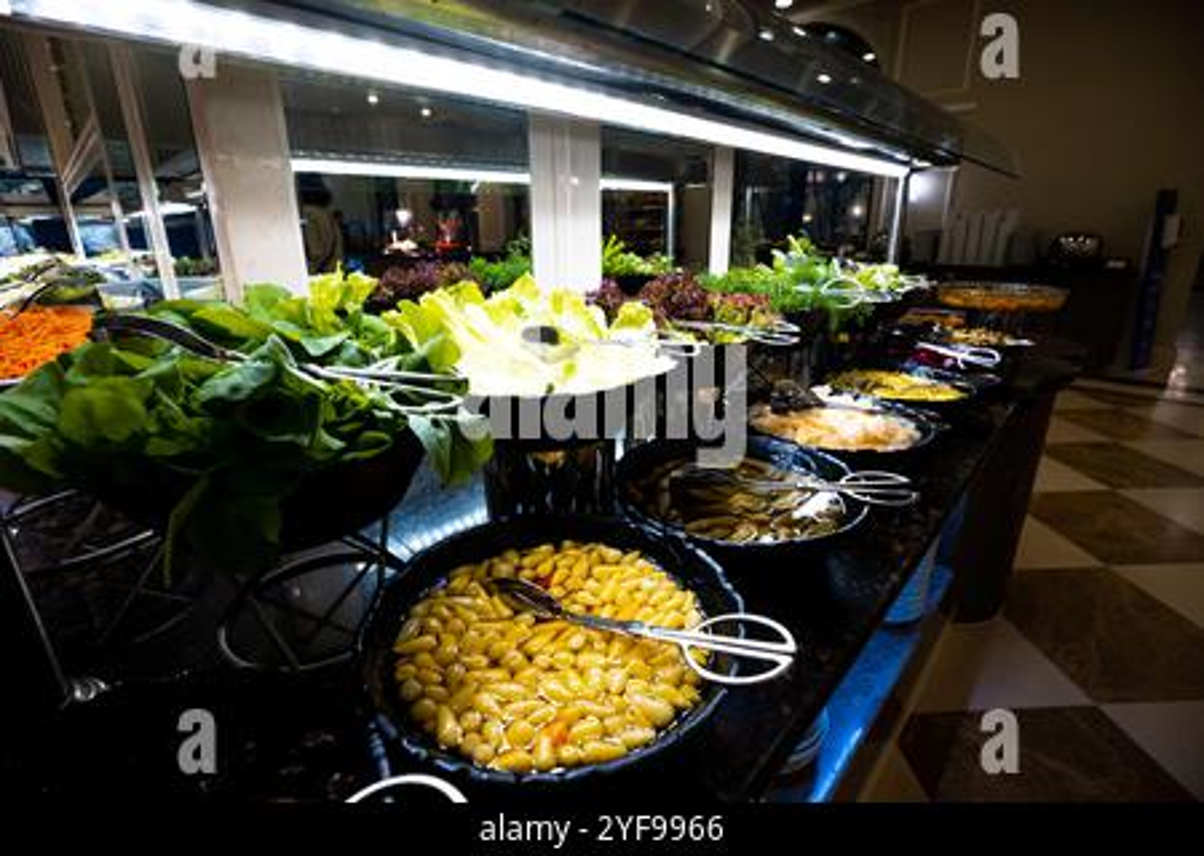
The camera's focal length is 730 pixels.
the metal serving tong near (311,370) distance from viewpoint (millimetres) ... 541
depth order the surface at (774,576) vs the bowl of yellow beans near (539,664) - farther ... surface at (774,576)
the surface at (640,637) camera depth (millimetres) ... 562
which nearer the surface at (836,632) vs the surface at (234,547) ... surface at (234,547)
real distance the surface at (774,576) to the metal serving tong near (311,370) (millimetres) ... 466
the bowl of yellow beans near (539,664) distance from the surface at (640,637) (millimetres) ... 80
